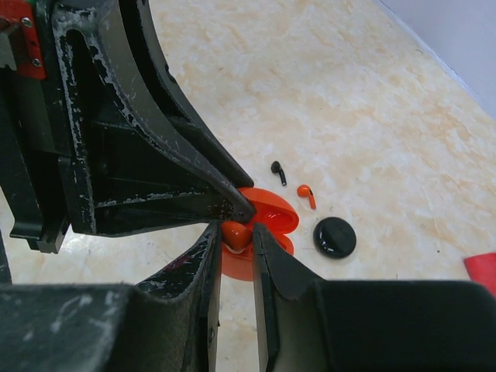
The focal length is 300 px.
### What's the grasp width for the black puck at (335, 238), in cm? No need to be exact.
I'd say 5 cm.

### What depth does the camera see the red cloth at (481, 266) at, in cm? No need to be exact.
Somewhere near 36 cm.

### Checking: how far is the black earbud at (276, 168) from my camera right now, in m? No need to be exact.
That's 0.38 m.

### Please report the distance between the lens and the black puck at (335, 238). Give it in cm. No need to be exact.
The depth is 34 cm.

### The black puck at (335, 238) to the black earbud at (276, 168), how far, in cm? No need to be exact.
They're about 11 cm apart.

